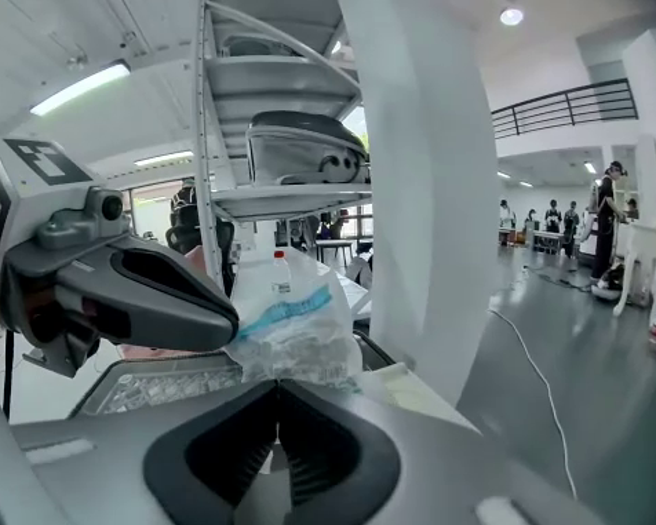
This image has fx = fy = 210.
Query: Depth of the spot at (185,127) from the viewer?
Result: 113.1 in
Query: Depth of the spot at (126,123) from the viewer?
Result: 80.1 in
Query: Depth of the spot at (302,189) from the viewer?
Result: 19.0 in
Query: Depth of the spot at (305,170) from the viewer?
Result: 20.7 in
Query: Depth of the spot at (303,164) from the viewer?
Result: 20.6 in
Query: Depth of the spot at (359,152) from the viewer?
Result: 22.4 in
